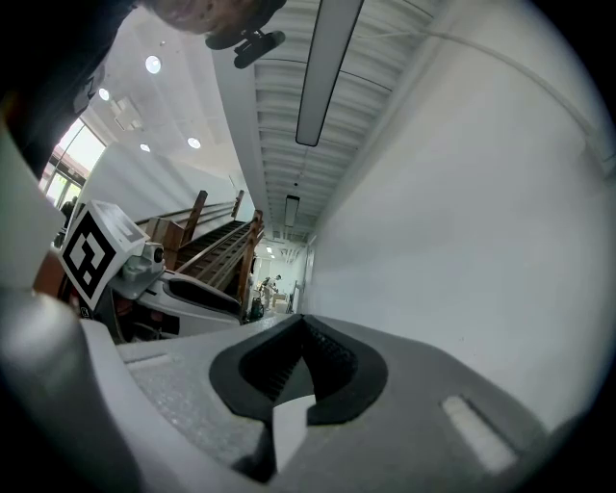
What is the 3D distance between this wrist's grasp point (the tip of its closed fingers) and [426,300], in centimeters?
60.5

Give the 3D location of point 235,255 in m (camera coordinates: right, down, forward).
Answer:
(-1.145, 0.203, 2.283)

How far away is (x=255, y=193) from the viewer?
2198 millimetres

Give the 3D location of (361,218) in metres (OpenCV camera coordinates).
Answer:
(0.483, -0.214, 1.151)

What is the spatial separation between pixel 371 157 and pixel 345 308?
1318mm

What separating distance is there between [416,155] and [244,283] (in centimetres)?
278.8

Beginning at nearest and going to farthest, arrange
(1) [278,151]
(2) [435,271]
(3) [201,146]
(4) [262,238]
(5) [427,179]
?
(2) [435,271] → (5) [427,179] → (1) [278,151] → (3) [201,146] → (4) [262,238]

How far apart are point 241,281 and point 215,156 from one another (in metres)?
2.481

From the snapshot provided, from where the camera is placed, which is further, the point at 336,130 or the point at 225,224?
the point at 225,224

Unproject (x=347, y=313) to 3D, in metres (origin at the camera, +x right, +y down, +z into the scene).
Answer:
(0.355, 0.561, 1.065)

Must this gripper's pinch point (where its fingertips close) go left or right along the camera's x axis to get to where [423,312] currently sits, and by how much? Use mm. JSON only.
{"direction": "right", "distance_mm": 472}

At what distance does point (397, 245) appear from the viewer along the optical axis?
0.671 meters

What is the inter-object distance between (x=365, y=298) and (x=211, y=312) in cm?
96.5

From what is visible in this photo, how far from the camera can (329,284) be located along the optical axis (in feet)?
5.448

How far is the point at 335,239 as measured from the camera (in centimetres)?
175.6

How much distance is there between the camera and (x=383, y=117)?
860mm

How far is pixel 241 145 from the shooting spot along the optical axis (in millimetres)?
1311

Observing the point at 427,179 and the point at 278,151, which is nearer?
the point at 427,179

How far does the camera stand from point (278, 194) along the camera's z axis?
8.321 ft

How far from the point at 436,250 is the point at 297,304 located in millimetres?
3570

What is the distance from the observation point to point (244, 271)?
2506 millimetres

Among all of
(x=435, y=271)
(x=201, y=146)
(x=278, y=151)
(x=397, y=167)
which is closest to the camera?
(x=435, y=271)

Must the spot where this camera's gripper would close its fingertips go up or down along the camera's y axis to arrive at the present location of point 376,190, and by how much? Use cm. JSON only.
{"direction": "up", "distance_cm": 44.3}

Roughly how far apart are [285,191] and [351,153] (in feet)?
4.239

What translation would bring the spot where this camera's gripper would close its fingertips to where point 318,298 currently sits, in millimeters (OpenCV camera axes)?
(217, 742, 1916)

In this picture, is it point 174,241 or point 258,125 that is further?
point 258,125

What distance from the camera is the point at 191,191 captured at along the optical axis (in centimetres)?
254.2
